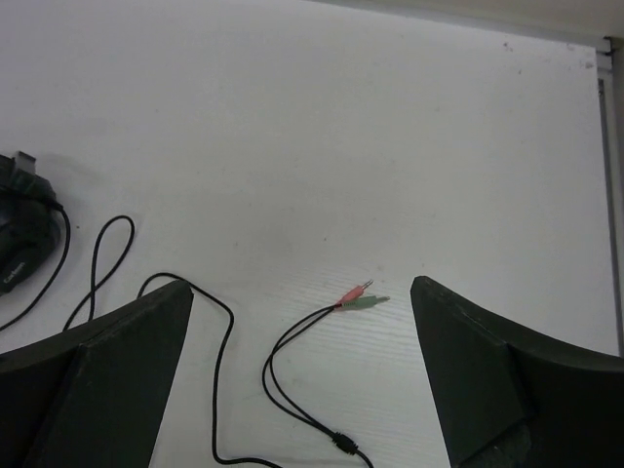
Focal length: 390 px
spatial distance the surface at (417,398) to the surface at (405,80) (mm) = 347
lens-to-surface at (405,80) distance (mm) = 453
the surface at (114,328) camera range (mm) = 96
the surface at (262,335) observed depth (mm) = 349
